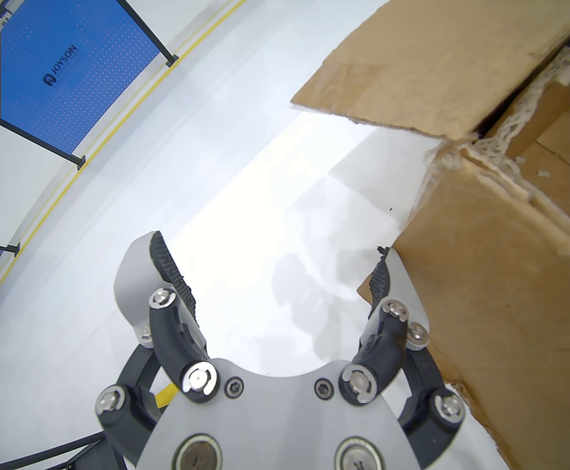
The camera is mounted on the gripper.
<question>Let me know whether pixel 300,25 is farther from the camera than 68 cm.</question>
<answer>yes</answer>
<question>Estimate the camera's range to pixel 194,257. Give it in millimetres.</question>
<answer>approximately 297 mm</answer>
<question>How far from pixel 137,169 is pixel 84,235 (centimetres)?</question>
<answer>approximately 71.7 cm</answer>
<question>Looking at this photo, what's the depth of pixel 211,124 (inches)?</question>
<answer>approximately 57.8 in</answer>
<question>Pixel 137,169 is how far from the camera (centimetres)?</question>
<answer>approximately 166.0 cm</answer>
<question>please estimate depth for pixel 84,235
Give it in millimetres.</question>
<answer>approximately 1703 mm</answer>
